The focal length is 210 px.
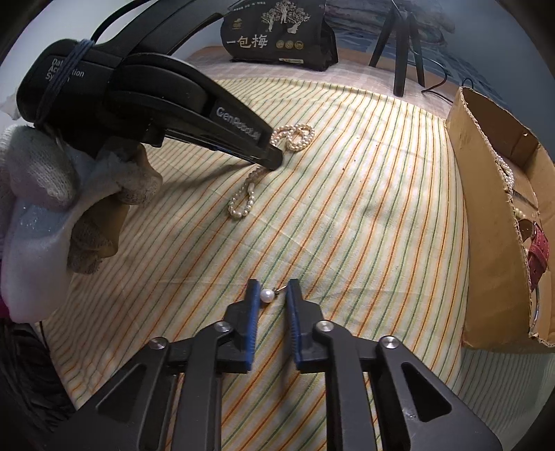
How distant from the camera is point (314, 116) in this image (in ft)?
0.649

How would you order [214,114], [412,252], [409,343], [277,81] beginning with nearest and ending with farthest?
[214,114]
[409,343]
[412,252]
[277,81]

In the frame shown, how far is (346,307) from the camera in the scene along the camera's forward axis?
4.40 inches

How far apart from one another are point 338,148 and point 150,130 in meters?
0.149

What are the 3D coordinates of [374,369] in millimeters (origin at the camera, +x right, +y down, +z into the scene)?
(38, 52, 61)

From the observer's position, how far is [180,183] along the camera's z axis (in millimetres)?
178

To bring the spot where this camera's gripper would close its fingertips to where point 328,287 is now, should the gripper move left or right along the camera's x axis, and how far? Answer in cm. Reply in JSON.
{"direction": "right", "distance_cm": 3.1}

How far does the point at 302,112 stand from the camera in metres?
0.204

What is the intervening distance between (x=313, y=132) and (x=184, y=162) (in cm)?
12.8

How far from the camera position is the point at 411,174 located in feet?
0.484

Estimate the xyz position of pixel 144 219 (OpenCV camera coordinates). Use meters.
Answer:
(-0.115, -0.009, 0.166)

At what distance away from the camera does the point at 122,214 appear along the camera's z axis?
98 mm

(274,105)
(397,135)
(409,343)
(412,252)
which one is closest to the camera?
(409,343)

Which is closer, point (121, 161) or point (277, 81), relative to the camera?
point (121, 161)

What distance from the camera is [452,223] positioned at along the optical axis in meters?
0.121

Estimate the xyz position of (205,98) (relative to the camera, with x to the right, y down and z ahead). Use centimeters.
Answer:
(-2.3, -4.6, 6.1)

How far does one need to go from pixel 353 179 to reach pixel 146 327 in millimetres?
188

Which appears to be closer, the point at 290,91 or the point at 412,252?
the point at 412,252

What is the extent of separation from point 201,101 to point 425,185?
170 mm

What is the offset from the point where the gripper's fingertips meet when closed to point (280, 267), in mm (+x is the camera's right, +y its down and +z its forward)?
(3, -14, 0)

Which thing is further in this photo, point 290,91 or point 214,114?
point 290,91

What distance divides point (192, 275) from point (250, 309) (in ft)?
0.210

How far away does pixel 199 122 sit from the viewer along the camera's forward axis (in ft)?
0.209

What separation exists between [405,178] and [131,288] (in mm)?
236

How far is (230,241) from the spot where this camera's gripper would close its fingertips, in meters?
0.043

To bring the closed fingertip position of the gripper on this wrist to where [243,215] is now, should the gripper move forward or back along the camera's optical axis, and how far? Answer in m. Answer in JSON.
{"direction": "forward", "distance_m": 0.020}

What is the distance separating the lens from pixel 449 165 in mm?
148
